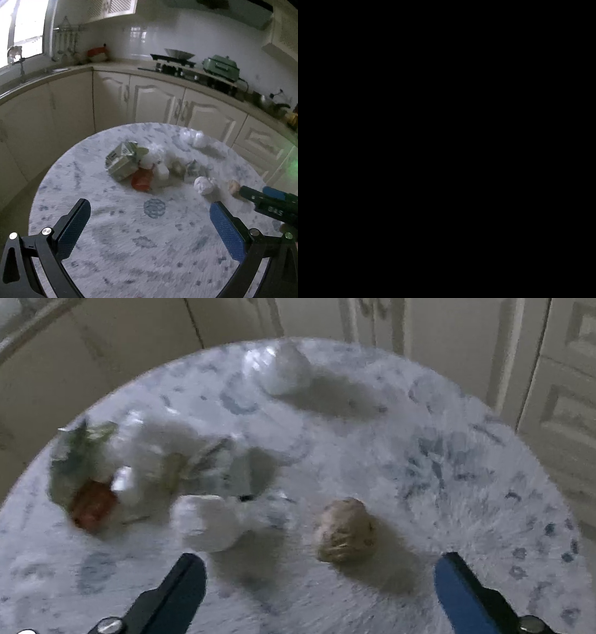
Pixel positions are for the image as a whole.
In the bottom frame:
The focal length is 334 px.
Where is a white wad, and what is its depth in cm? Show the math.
Position in the image: (212, 525)
Endpoints: (210, 553), (211, 495)
Apparent size = √((211 - 210)² + (553 - 495)²) = 58 px
Physical size ≈ 3.6 cm
Depth = focal length × physical size / apparent size = 334 × 3.6 / 58 = 20.7 cm
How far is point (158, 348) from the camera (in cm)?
114.5
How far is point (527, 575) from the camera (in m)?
0.16
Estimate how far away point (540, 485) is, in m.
0.19
